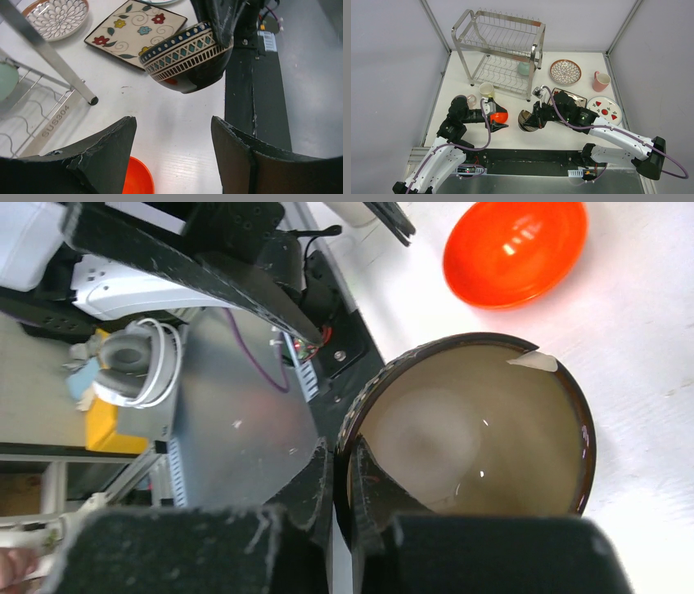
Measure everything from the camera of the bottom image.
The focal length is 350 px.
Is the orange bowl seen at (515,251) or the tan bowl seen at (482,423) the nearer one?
Pretty sure it's the tan bowl.

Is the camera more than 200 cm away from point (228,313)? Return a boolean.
False

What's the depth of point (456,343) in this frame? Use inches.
The camera is 5.1 in from point (456,343).

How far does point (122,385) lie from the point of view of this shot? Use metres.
It's about 0.726 m away.

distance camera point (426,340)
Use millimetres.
Somewhere near 388 mm.

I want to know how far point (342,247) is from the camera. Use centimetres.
49.6 cm from the camera.

